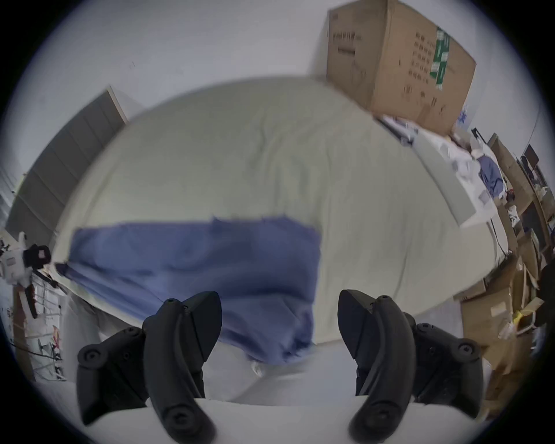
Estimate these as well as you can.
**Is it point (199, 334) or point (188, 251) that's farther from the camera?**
Point (188, 251).

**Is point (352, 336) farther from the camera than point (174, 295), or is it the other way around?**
Point (174, 295).

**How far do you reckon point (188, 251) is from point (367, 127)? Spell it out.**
Fifty-four centimetres.

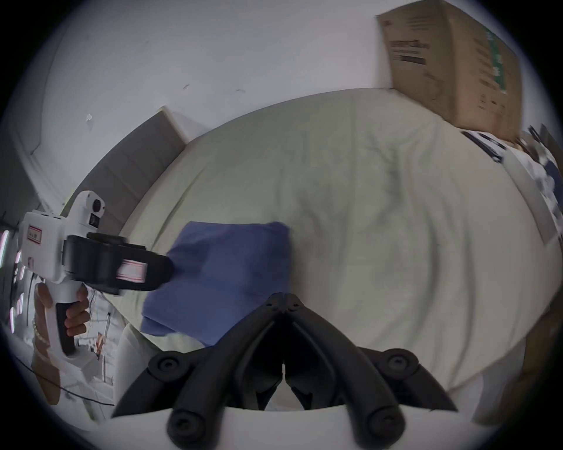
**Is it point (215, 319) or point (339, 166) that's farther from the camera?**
Point (339, 166).

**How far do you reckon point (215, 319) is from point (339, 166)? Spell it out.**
Thirty-three centimetres.

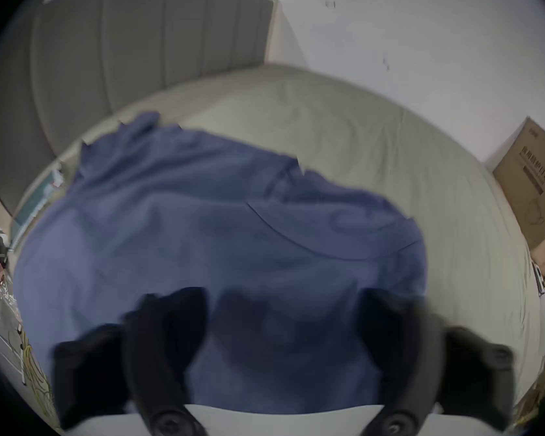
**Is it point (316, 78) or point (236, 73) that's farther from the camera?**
Point (316, 78).

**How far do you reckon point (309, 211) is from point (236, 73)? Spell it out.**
Fifty-eight centimetres.

